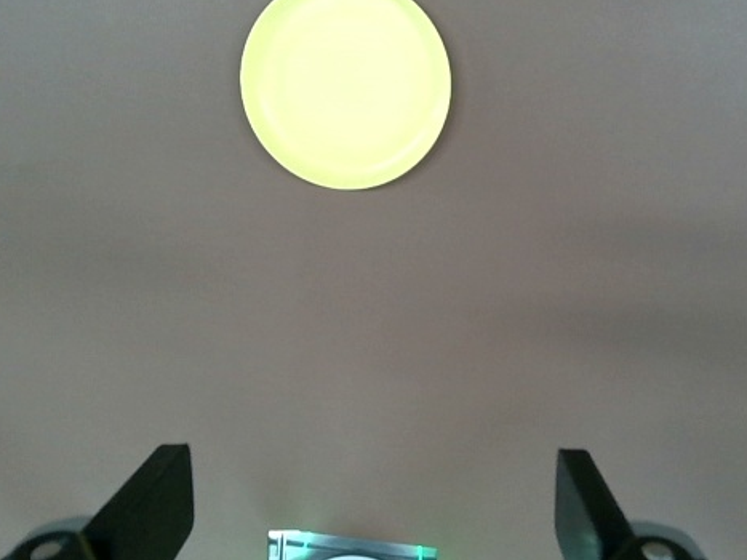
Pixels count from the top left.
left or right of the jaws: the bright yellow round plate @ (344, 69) left
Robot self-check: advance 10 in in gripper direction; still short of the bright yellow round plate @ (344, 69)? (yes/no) yes
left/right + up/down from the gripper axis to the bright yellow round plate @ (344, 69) left by 2.1 in, then up by 6.5 in
